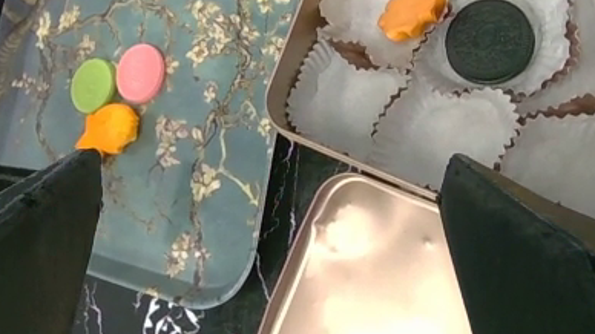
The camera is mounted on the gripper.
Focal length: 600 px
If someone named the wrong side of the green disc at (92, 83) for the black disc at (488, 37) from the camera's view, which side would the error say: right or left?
left

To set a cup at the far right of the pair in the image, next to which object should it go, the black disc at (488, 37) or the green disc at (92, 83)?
the black disc

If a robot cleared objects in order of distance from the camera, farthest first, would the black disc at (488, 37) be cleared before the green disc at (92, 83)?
no

